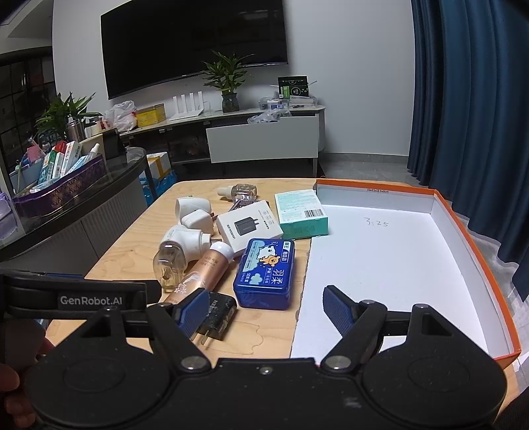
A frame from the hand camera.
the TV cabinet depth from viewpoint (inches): 48.2
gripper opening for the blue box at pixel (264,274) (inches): 2.2
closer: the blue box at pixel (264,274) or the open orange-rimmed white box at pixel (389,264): blue box
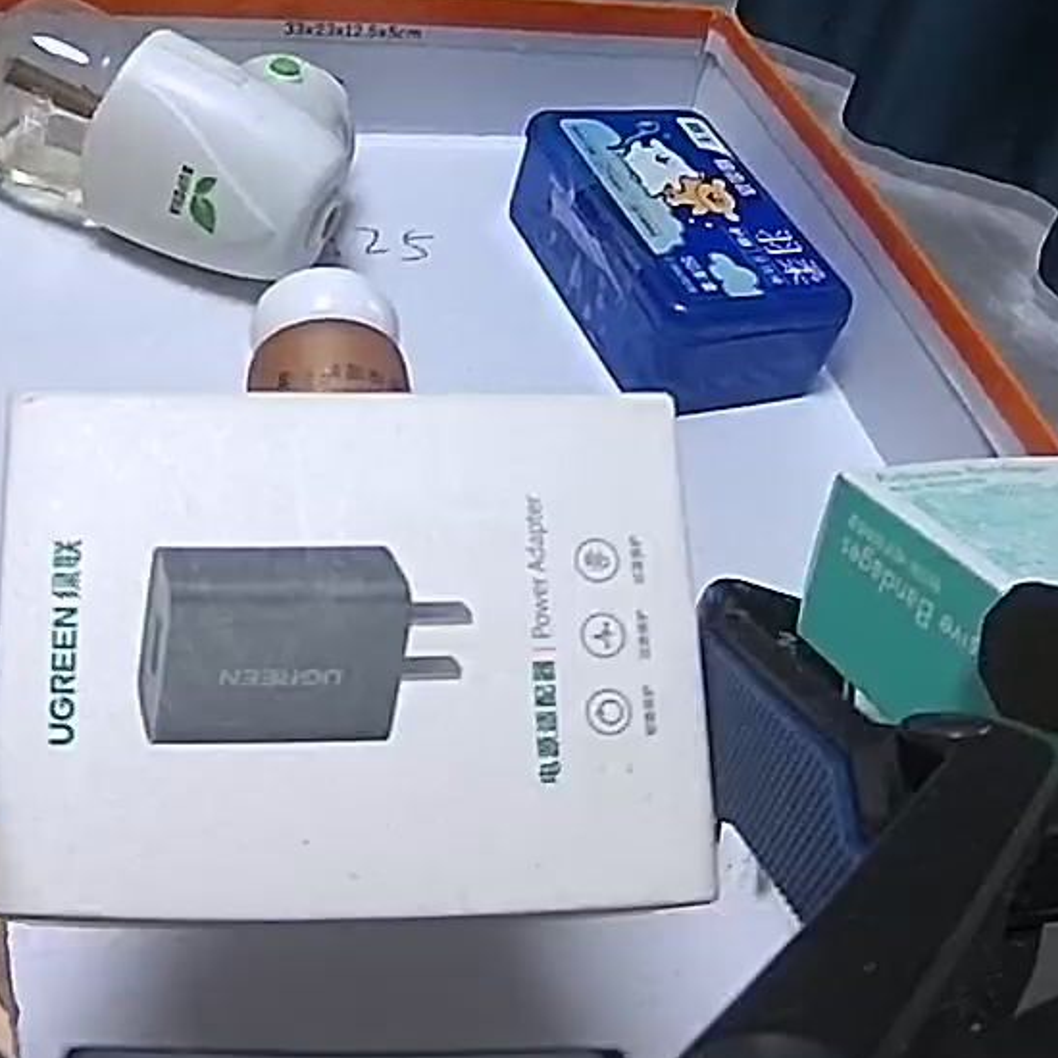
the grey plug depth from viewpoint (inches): 5.5
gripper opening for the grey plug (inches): 1.0
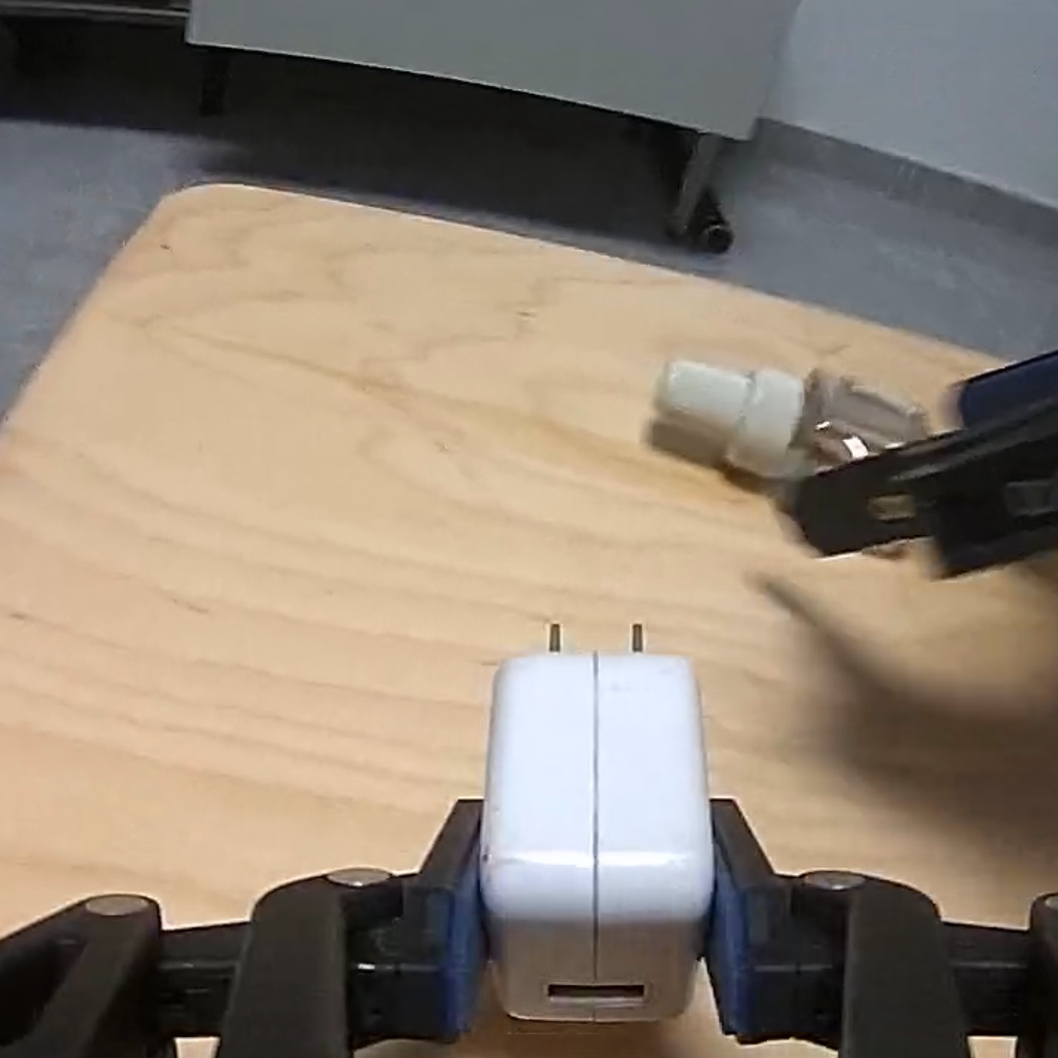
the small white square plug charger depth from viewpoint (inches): 4.9
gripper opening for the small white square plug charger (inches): 1.0
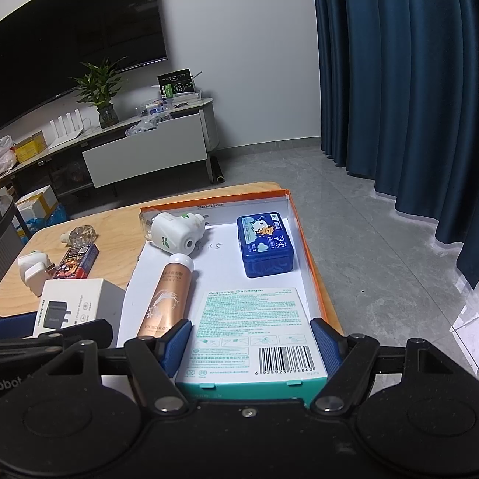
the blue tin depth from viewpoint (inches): 12.3
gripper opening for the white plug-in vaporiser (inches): 1.9
